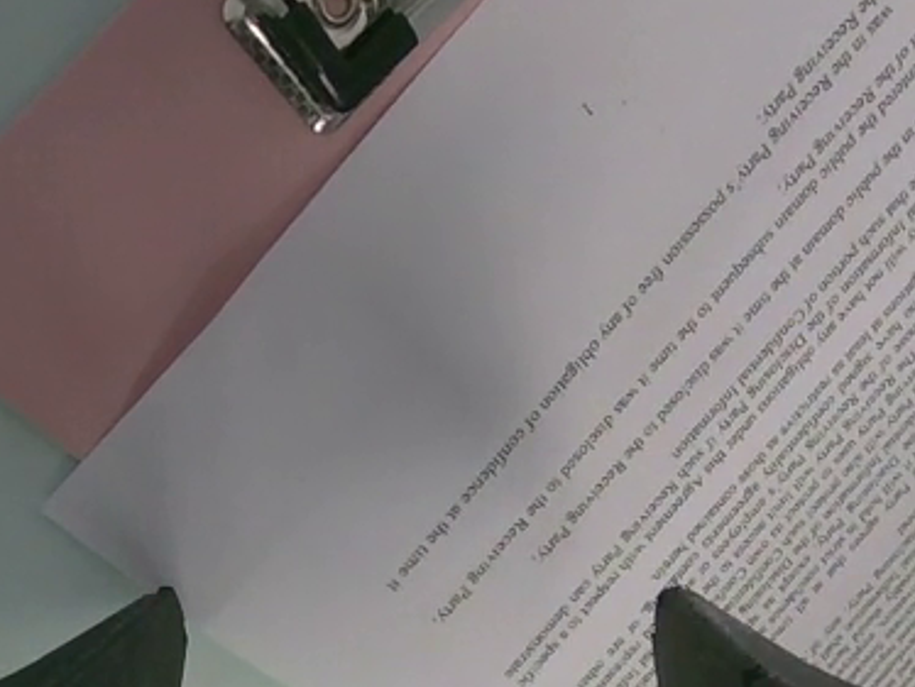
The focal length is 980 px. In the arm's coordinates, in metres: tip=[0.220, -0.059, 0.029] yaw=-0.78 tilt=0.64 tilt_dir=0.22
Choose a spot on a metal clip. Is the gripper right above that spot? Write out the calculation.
Metal clip: at (343, 8)
Where the gripper would land: (362, 544)
Gap right in the image ≈ -0.003 m
Gap up in the image ≈ 0.083 m
Image right, in the arm's axes = (cos(yaw), sin(yaw)) = (cos(-0.78), sin(-0.78)) = (0.711, -0.703)
Image up, in the arm's axes = (-sin(yaw), cos(yaw)) = (0.703, 0.711)
Move = gap right × image right + gap up × image up = -0.003 × (0.711, -0.703) + 0.083 × (0.703, 0.711) = (0.056, 0.061) m
Target = tip + move = (0.220, -0.059) + (0.056, 0.061) = (0.276, 0.002) m
Length of the move = √(0.056² + 0.061²) = 0.083 m
Lined up (within 0.02 m)? 0.083 ≥ 0.02, so no
